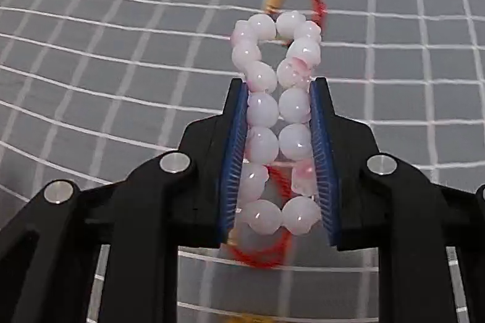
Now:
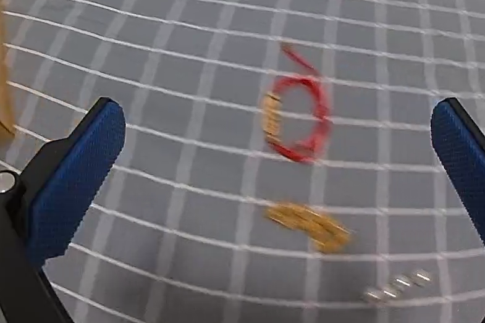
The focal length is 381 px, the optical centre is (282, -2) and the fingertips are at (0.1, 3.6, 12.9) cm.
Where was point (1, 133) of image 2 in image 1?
out of view
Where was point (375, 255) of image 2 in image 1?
out of view
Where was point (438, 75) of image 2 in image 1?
[441, 142]
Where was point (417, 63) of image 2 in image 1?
[418, 129]
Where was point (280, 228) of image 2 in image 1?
out of view
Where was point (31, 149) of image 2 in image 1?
out of view
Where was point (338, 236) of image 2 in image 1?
out of view
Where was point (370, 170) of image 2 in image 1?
[349, 274]
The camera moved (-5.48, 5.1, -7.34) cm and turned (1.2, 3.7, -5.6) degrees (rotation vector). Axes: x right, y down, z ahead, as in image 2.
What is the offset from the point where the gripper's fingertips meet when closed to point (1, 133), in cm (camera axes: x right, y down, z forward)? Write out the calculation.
Same point in image 1: out of view, so can't triangulate
Depth ≈ 23.1 cm
Right of the camera ≈ -22.6 cm
Down from the camera ≈ 10.9 cm
Offset = (right, down, depth) - fingertips = (-22.6, 10.9, 23.1) - (0.1, 3.6, 12.9) = (-22.7, 7.3, 10.2) cm
Would closing now pinch that exact spot? no
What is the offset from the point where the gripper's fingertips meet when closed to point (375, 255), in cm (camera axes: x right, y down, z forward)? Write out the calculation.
Same point in image 1: out of view, so can't triangulate
Depth ≈ 21.7 cm
Right of the camera ≈ 6.5 cm
Down from the camera ≈ 18.1 cm
Offset = (right, down, depth) - fingertips = (6.5, 18.1, 21.7) - (0.1, 3.6, 12.9) = (6.4, 14.5, 8.8) cm
Would closing now pinch that exact spot? no
